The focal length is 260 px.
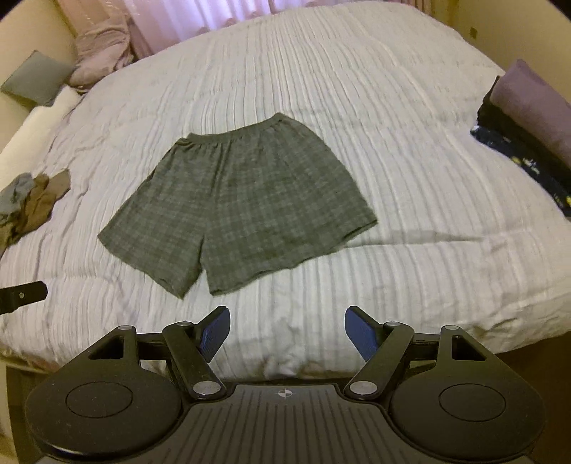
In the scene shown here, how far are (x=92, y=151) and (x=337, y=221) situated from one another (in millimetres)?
866

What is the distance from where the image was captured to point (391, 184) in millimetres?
425

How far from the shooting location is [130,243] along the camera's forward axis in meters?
0.487

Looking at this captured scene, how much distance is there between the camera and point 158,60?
3.136 feet

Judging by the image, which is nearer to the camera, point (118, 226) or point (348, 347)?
point (348, 347)

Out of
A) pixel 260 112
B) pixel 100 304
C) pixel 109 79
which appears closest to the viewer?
pixel 100 304

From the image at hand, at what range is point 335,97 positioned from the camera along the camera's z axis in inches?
21.92

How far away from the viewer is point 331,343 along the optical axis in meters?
0.344

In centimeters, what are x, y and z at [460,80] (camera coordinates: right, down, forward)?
(51.2, -48.0, 52.1)

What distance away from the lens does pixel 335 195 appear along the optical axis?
1.436ft

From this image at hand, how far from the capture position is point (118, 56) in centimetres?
117.0

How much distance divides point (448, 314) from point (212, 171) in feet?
1.614

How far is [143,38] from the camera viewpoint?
130.3 centimetres

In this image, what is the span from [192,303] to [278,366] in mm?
166

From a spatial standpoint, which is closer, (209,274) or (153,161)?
(209,274)

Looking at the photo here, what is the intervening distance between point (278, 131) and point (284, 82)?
214 mm

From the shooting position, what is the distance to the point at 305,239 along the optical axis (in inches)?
16.32

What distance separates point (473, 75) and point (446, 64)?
9.4 centimetres

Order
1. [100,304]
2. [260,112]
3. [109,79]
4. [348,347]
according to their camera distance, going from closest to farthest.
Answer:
1. [348,347]
2. [100,304]
3. [260,112]
4. [109,79]

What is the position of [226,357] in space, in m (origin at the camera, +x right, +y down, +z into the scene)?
(-0.081, 0.161, 0.362)

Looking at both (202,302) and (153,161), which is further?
(153,161)

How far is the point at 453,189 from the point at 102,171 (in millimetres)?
882

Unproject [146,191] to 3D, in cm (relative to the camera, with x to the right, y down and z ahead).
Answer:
(-30.8, -12.8, 54.6)
